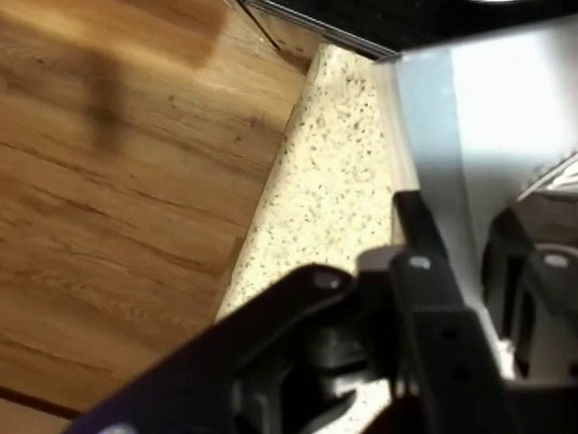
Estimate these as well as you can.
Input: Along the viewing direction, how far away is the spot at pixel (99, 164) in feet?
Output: Looks like 4.4 feet.
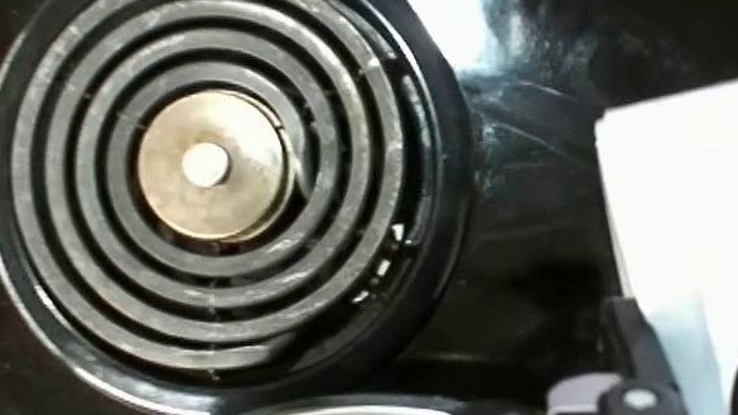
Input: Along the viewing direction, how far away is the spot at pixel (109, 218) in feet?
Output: Looks like 1.2 feet.
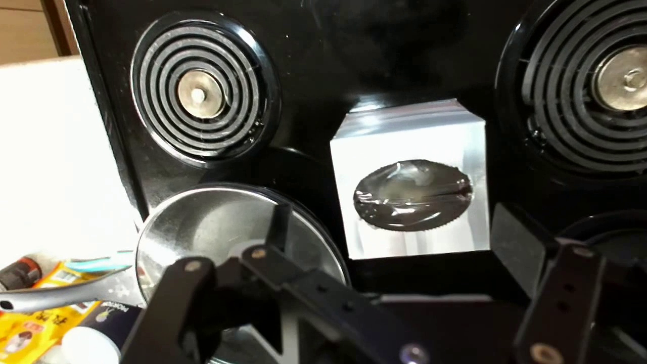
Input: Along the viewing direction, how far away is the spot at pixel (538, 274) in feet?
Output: Looks like 0.4 feet.
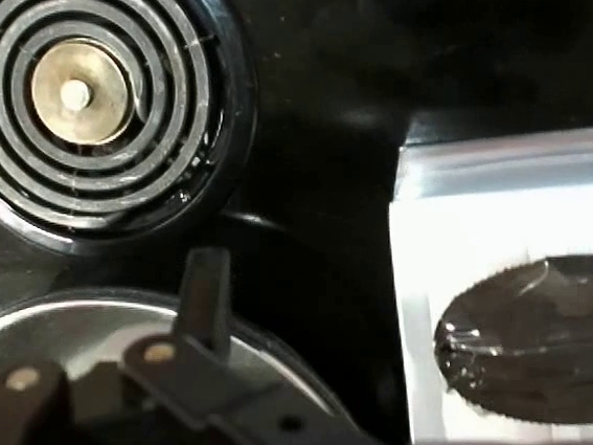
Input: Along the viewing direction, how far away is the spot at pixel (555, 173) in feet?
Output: Looks like 0.9 feet.
